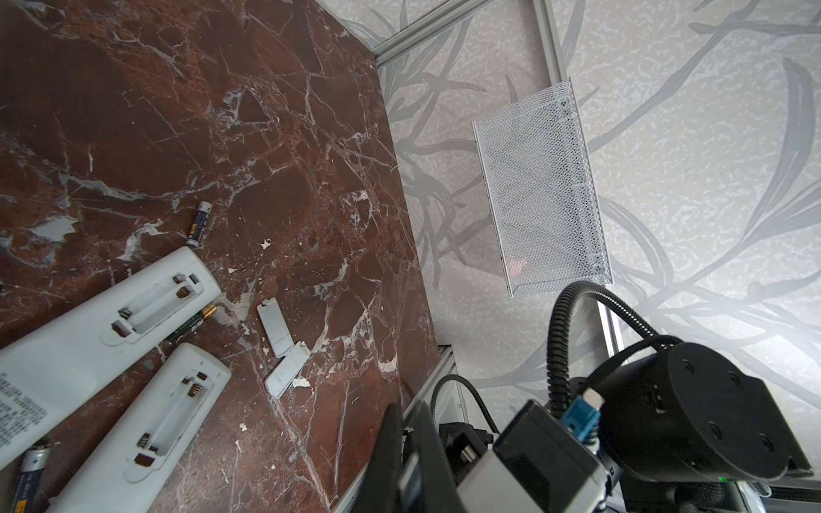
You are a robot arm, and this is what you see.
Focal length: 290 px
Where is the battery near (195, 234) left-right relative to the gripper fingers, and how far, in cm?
19.2 centimeters left
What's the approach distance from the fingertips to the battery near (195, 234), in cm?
18.4 centimeters
